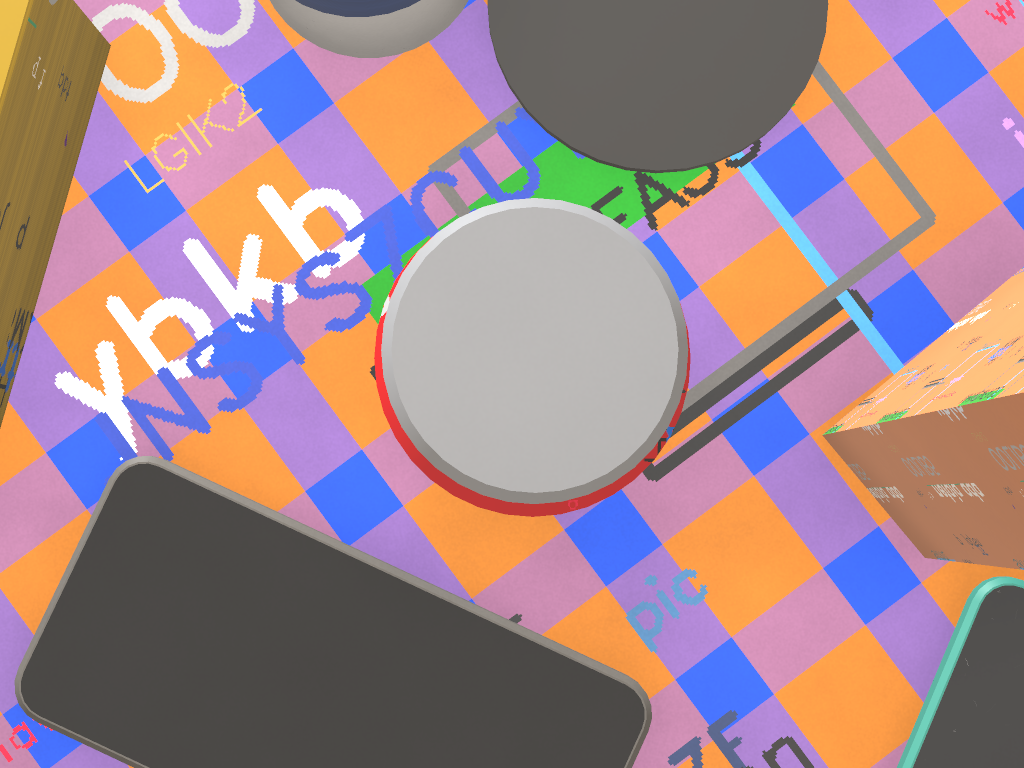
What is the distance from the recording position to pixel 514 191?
47.0 cm

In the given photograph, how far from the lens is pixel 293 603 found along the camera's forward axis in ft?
1.489

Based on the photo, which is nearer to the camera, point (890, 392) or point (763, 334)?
point (890, 392)

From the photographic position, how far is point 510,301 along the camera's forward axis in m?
0.327

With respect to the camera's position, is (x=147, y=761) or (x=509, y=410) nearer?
(x=509, y=410)

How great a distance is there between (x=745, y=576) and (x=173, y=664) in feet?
0.483

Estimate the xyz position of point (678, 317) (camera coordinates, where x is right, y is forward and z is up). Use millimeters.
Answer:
(30, 328, 12)

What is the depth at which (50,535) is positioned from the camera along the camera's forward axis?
0.463m

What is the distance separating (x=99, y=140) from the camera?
1.541ft

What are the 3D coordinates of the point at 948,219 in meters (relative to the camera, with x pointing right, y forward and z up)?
(0.114, 0.471, 0.043)

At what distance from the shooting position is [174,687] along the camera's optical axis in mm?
452

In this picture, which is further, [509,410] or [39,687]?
[39,687]

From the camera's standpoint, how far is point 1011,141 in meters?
0.472

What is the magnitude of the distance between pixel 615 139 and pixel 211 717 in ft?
0.591

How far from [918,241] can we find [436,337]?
18.9 centimetres

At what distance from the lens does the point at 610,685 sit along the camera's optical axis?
17.85 inches

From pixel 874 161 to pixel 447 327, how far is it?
7.34 inches
